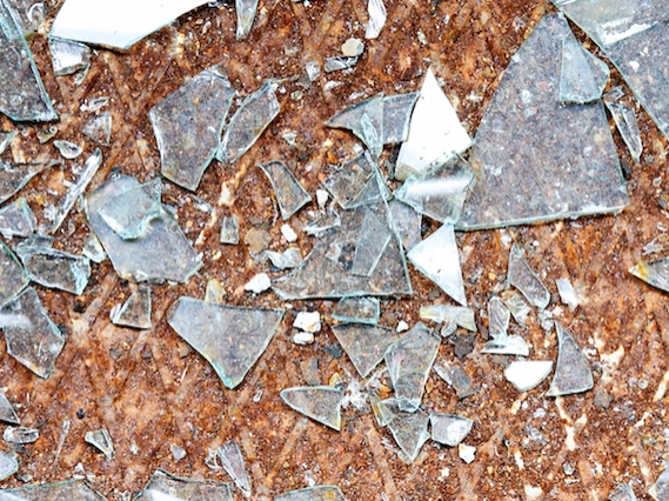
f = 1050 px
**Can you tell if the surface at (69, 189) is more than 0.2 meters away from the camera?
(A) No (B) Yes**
B

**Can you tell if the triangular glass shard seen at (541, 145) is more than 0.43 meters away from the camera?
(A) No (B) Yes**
B

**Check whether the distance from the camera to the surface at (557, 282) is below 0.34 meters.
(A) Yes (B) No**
B

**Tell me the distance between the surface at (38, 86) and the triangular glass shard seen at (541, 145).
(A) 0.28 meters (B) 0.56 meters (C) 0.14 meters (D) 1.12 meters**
A

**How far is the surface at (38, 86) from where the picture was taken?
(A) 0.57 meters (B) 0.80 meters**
A

